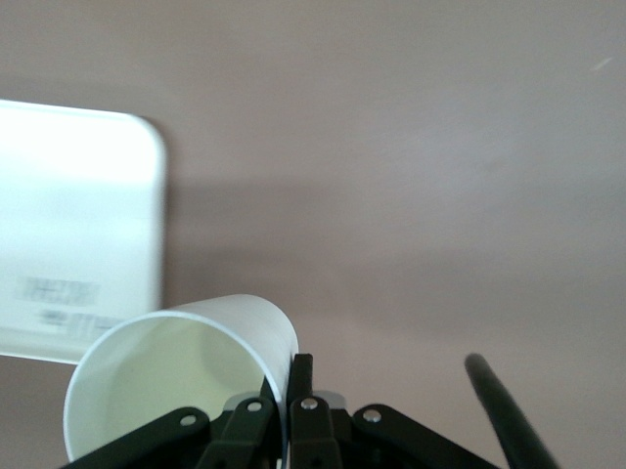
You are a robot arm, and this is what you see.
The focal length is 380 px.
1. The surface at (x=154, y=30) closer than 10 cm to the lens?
No.
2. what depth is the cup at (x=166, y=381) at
17.7 cm.
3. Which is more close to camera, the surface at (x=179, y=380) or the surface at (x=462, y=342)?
The surface at (x=179, y=380).
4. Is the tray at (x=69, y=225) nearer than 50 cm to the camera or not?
Yes.
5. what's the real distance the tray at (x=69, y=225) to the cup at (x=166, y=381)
21.7 cm.
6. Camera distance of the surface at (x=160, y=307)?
33.3 cm.
